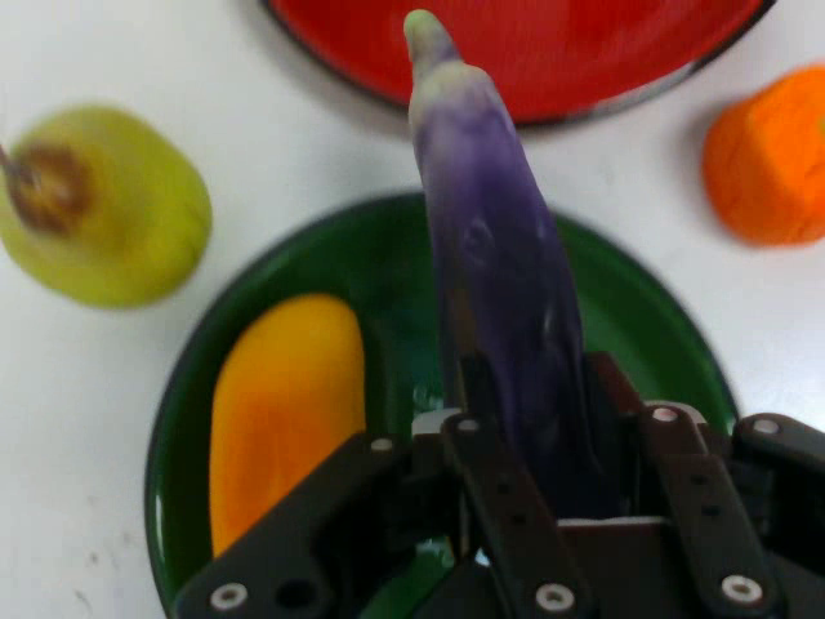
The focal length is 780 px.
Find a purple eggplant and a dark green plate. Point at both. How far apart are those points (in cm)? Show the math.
Purple eggplant: pixel (508, 306), depth ≈ 18.6 cm
Dark green plate: pixel (365, 254), depth ≈ 31.1 cm
Difference across the image ≈ 4.7 cm
Depth difference = 31.1 - 18.6 = 12.5 cm
Total distance = sqrt(difference across the image^2 + depth difference^2) = sqrt(4.7^2 + 12.5^2) = 13.4 cm
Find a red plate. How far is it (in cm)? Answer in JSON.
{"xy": [562, 58], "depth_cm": 32.0}
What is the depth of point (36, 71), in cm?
35.5
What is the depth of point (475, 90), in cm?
20.3
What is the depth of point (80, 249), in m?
0.294
